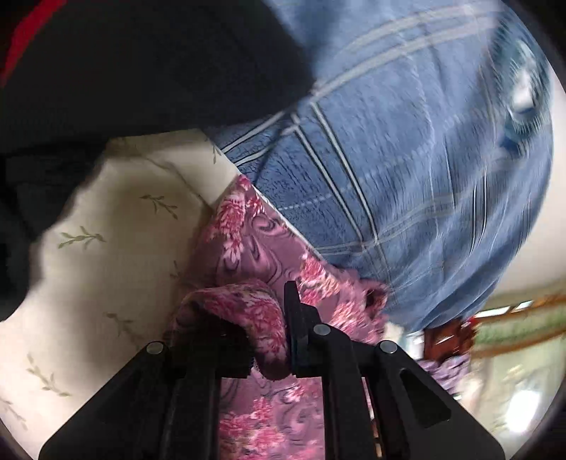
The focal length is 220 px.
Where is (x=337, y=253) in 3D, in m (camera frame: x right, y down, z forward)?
(0.063, 0.020, 0.222)

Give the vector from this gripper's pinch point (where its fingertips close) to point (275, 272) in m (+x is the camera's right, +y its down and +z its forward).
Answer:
(0.000, -0.009, 0.014)

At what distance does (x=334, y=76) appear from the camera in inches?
3.62

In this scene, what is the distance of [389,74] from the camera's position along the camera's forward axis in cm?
8.6

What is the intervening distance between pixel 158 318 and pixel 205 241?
52 mm

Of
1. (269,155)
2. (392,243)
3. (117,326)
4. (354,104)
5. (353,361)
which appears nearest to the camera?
(353,361)

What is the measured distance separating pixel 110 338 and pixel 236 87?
0.138m

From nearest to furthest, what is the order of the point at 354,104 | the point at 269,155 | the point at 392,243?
the point at 354,104, the point at 269,155, the point at 392,243

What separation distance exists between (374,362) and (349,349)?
1.3cm

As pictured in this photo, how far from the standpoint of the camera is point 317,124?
0.118 meters

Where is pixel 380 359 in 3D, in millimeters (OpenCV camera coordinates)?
(36, 44, 61)

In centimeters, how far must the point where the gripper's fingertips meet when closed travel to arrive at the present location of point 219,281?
3.7

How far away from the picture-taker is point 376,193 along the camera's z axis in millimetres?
164

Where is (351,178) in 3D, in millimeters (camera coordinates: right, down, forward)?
(56, -41, 153)

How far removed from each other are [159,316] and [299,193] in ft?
0.426

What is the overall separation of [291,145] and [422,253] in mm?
223

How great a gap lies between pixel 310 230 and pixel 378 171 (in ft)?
0.272

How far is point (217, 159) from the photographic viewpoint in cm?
13.3

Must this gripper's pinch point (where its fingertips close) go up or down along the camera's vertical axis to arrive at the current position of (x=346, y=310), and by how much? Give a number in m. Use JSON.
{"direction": "down", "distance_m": 0.043}

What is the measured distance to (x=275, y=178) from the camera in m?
0.155

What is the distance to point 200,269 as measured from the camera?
0.366 feet

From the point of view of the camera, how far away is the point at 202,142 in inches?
4.90

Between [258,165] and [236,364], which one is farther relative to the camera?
[258,165]

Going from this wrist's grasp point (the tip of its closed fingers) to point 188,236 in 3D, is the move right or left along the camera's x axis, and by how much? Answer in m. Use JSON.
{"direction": "left", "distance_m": 0.053}

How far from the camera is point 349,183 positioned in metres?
0.156

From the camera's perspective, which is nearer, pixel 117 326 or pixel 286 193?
pixel 117 326

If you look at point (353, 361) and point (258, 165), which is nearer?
point (353, 361)
